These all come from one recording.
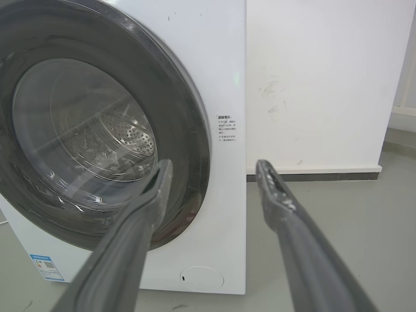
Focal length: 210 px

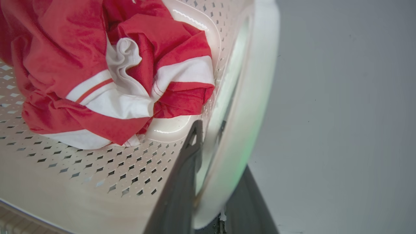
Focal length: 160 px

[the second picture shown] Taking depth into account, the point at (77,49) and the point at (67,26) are 2.3 centimetres apart.
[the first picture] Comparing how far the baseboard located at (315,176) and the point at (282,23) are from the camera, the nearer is the point at (282,23).
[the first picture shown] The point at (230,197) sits 43.6 centimetres from the camera.
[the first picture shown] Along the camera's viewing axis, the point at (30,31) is 30.3 centimetres out.
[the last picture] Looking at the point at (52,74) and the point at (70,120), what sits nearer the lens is the point at (52,74).
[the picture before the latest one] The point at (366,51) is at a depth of 77.3 centimetres.
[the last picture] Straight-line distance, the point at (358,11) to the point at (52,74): 57.7 centimetres.
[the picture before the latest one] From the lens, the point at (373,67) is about 79.3 centimetres away.
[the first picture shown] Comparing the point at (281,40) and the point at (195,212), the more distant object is the point at (281,40).
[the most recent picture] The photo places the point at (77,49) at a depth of 14.8 centimetres.
